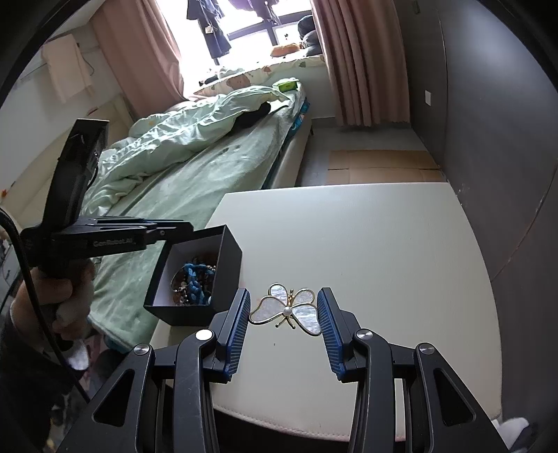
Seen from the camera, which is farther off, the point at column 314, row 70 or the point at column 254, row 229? the point at column 314, row 70
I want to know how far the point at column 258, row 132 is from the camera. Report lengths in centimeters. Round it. 68 cm
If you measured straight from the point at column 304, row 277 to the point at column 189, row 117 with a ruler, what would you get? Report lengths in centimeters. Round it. 121 cm
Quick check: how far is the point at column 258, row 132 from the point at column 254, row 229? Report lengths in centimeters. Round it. 50 cm
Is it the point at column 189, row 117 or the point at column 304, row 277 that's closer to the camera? the point at column 304, row 277
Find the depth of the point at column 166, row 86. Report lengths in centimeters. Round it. 135 cm
